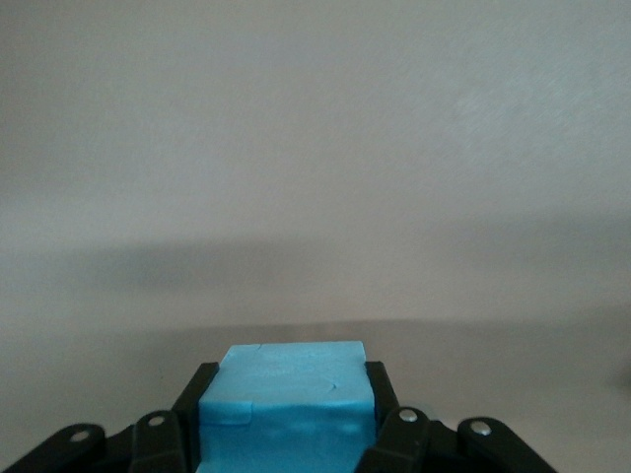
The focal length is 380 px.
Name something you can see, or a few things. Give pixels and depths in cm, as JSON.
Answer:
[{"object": "light blue block", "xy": [286, 398], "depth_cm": 13.1}]

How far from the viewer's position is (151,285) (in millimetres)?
235

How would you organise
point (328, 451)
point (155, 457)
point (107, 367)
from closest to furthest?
point (155, 457) → point (328, 451) → point (107, 367)

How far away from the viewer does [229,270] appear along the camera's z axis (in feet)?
0.750

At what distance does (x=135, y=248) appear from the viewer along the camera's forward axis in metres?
0.233

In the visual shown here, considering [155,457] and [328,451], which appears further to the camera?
[328,451]

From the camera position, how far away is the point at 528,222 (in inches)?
8.43

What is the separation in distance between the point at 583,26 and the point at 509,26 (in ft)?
0.123

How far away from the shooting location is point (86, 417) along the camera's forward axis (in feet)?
0.825

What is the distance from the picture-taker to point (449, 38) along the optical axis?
20.7 cm

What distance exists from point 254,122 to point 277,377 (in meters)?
0.140

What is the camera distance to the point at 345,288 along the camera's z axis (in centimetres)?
22.4

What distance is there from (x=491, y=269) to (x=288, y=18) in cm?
18.2

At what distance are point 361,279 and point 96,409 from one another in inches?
7.71

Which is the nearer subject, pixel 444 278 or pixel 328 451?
pixel 328 451

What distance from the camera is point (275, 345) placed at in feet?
0.588

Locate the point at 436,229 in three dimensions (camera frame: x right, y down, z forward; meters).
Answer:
(0.068, -0.005, 0.220)

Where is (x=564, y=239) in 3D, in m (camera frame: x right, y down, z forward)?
(0.136, 0.001, 0.208)
